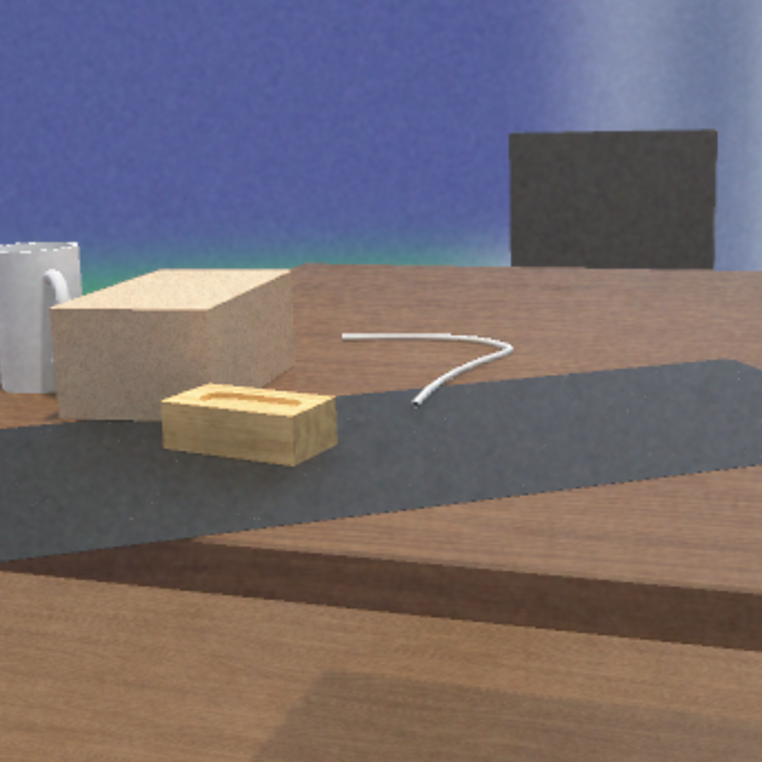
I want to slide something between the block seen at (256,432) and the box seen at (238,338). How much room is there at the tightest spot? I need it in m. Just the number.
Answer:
0.01
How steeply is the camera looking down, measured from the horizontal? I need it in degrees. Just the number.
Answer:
13
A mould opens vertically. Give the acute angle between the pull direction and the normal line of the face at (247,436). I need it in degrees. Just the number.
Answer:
90
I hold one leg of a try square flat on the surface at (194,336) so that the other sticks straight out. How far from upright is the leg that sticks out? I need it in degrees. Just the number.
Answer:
90
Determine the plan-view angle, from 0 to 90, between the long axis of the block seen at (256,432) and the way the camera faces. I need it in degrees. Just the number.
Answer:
60
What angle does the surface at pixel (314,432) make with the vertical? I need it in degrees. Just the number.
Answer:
0
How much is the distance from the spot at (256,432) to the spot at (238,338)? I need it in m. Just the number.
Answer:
0.15
